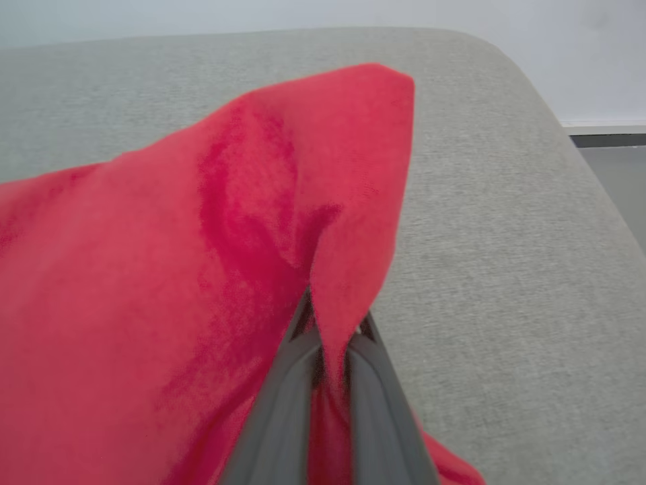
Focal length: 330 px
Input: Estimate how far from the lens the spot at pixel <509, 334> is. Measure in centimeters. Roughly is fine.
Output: approx. 15 cm
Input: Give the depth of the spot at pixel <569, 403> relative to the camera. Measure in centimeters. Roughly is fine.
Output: approx. 14 cm
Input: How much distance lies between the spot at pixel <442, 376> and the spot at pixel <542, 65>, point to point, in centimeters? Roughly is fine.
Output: approx. 61 cm
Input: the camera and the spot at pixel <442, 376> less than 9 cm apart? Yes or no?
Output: no
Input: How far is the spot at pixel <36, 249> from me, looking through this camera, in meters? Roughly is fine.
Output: approx. 0.13 m
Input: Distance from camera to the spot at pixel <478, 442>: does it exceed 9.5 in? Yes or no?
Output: no
